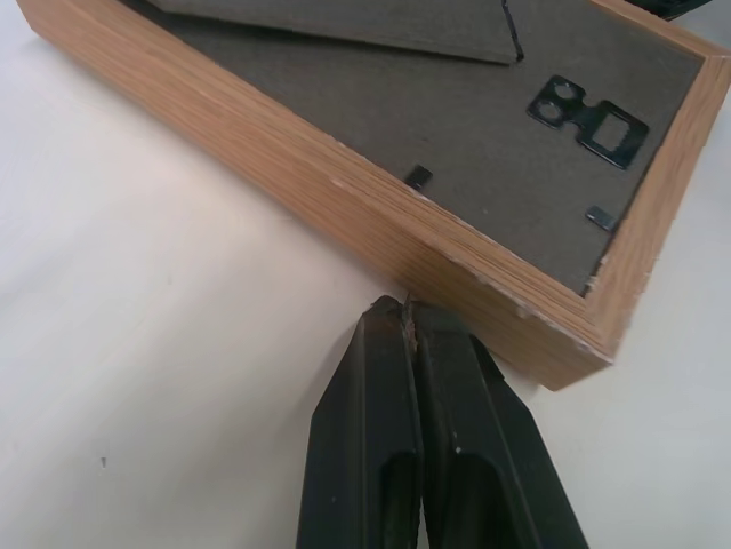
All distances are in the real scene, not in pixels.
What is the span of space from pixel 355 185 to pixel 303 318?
0.03 m

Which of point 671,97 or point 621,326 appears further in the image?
point 671,97

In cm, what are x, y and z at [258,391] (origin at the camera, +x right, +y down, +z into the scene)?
(-2.3, 2.5, 9.7)

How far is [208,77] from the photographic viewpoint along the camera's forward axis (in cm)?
10.0

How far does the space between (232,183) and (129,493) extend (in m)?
0.08

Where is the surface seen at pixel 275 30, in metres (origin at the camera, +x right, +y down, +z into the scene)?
(-0.022, -0.060, 0.110)

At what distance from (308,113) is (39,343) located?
0.08 meters

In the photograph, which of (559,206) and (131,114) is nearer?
(559,206)

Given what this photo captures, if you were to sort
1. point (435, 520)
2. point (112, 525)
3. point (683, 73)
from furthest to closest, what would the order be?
point (683, 73)
point (112, 525)
point (435, 520)

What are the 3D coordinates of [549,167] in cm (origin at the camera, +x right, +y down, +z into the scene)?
(4.3, -2.5, 10.4)

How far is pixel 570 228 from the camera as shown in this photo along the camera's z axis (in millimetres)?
96

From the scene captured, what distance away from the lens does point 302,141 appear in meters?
0.10

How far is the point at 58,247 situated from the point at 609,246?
12.6 centimetres

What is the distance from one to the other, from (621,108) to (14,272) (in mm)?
156

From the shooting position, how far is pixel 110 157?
120mm

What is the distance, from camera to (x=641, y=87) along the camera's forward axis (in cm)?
12.4

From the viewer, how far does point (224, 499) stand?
0.285 feet

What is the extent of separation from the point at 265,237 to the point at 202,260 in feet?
0.05

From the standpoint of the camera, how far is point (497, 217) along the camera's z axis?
0.09 meters

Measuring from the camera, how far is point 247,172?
0.350 feet

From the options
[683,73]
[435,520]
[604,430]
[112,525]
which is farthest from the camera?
[683,73]

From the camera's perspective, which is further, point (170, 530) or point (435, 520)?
point (170, 530)

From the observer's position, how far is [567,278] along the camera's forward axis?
89 mm
